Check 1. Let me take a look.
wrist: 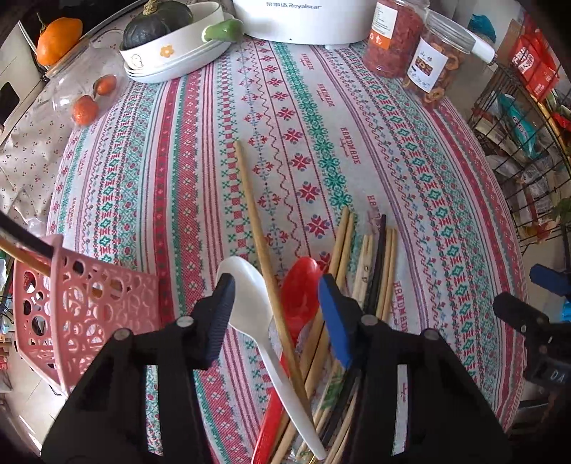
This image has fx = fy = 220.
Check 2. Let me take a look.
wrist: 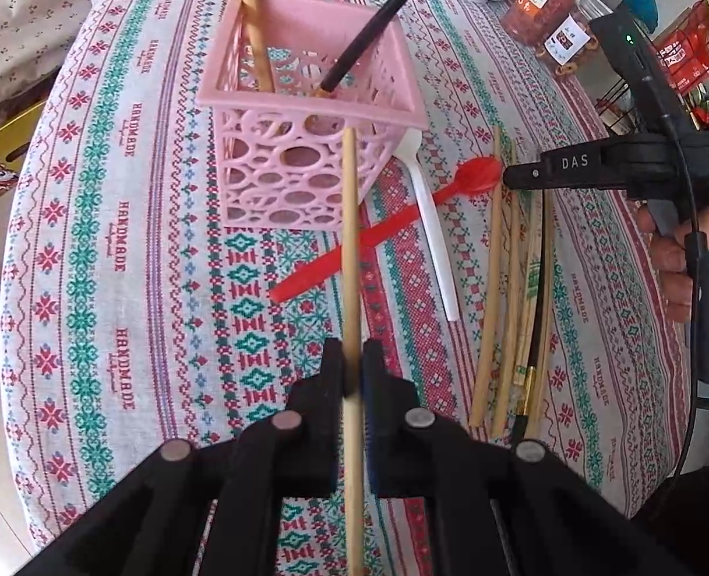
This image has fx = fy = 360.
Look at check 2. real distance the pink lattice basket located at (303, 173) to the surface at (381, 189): 8.5 cm.
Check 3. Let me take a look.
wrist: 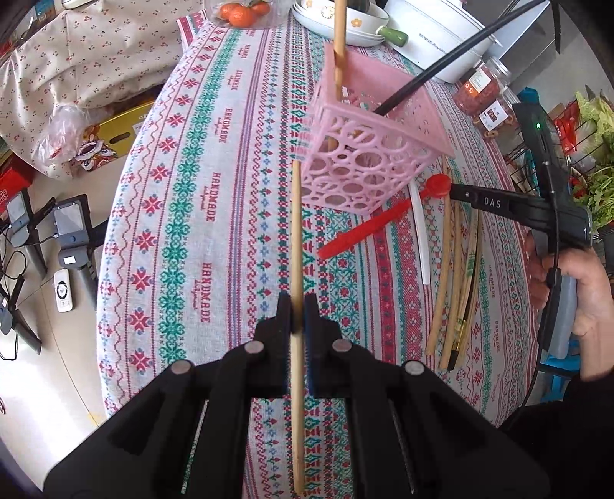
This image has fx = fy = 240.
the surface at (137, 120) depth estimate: 38.6 cm.
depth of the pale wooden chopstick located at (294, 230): 13.0 cm.
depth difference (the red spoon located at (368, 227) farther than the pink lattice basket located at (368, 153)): 6.3 cm.
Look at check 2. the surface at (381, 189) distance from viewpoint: 21.7 cm.
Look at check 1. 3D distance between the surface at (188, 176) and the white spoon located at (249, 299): 11.5 cm.
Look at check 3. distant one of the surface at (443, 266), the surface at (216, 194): The surface at (443, 266).
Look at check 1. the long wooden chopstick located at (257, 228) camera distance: 15.6 cm.
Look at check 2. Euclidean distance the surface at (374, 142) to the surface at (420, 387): 13.0 cm.
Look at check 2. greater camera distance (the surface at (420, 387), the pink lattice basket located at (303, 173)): The surface at (420, 387).
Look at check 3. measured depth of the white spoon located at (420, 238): 19.7 cm.
